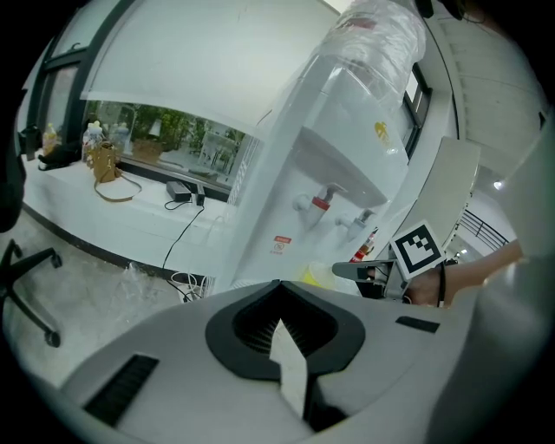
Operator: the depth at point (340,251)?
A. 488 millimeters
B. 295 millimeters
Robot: B. 295 millimeters
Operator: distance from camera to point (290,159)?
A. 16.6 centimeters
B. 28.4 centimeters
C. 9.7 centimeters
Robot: A. 16.6 centimeters
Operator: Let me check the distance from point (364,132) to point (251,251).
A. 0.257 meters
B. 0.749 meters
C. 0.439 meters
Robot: A. 0.257 meters
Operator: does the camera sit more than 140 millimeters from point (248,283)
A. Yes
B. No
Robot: A. Yes
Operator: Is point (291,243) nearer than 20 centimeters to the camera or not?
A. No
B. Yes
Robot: A. No
